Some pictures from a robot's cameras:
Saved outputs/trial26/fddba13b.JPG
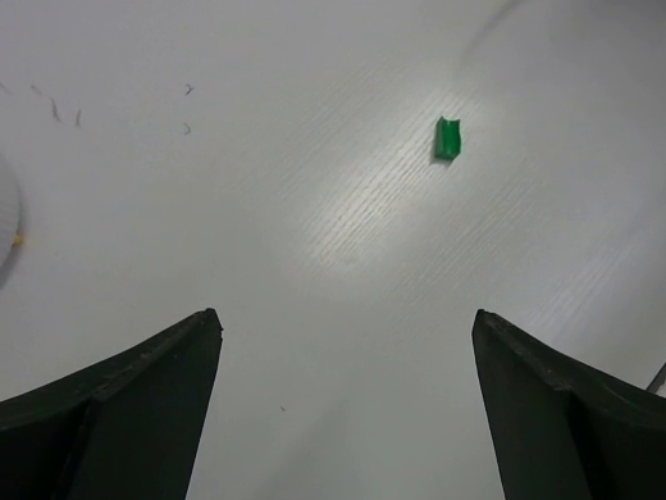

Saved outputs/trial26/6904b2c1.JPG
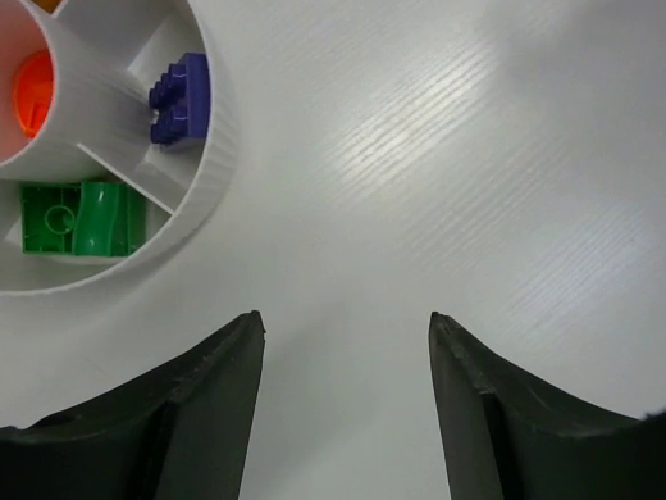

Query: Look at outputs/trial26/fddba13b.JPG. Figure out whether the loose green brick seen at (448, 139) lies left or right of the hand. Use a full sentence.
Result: Aligning the TCP with the loose green brick seen at (448, 139) requires a shift to the right.
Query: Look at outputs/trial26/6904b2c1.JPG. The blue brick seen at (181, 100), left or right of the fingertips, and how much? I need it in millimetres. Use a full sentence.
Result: The left/right displacement of the blue brick seen at (181, 100) relative to the tool tip is 67 millimeters to the left.
